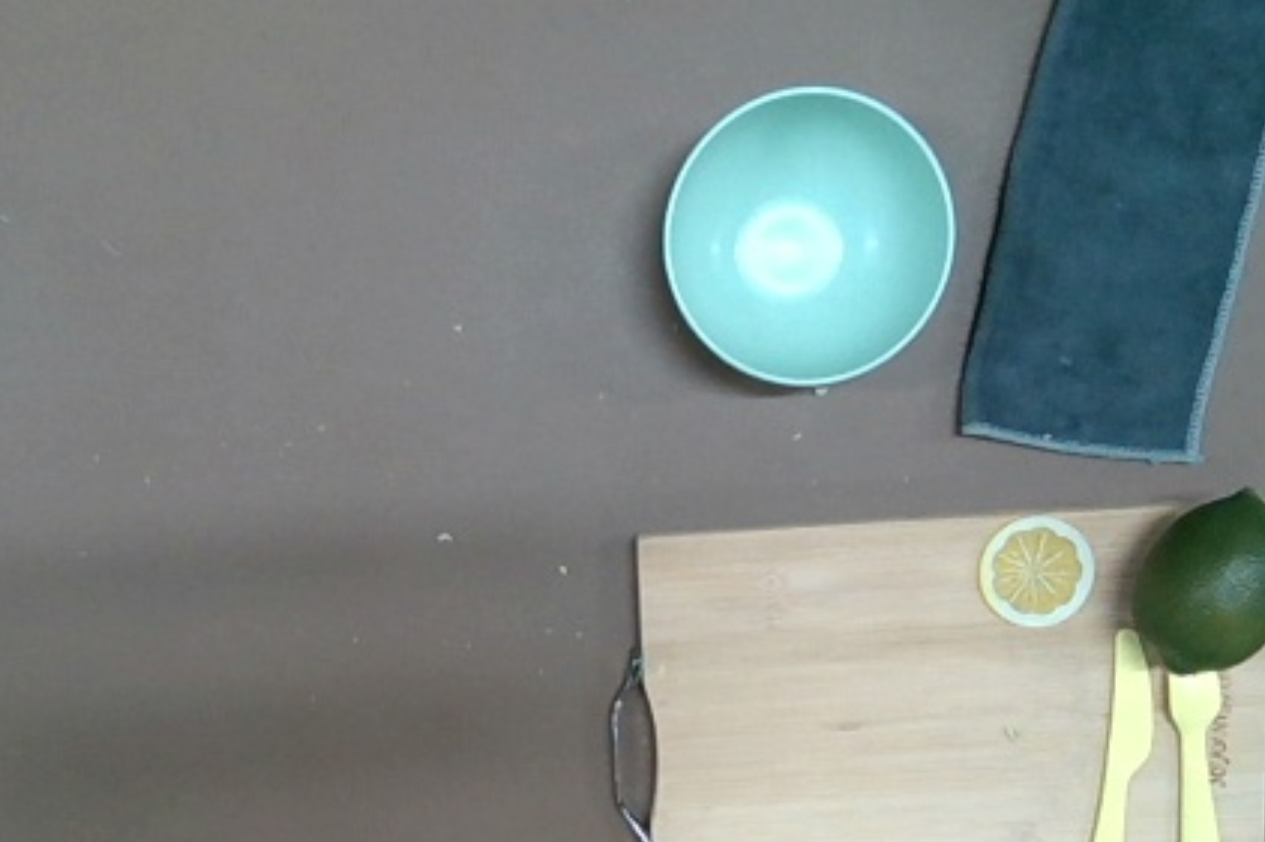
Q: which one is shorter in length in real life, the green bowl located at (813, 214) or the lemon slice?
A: The lemon slice.
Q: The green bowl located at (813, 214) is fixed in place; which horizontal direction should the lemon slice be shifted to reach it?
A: Left.
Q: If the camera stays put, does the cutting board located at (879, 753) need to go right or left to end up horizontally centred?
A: Left.
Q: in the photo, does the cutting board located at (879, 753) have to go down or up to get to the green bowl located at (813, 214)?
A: Up.
